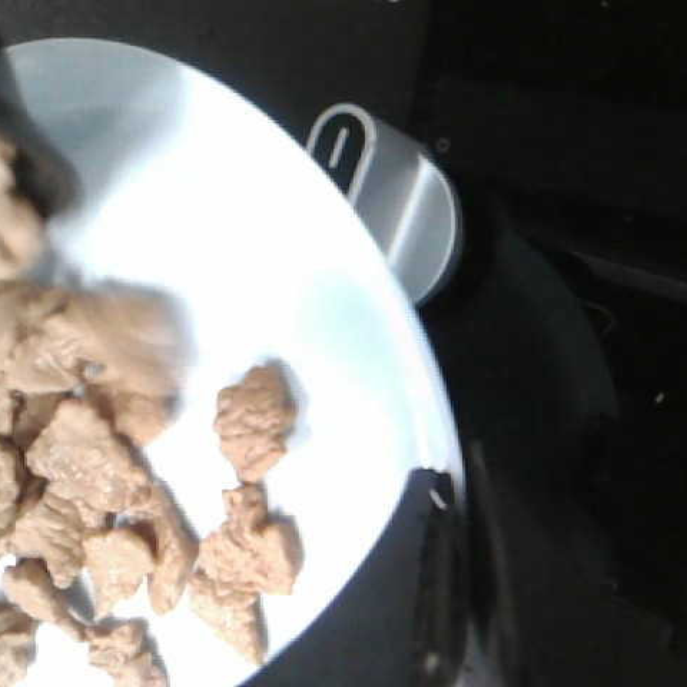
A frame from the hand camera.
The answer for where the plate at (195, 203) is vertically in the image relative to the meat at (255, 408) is up.
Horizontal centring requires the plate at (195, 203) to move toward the right.
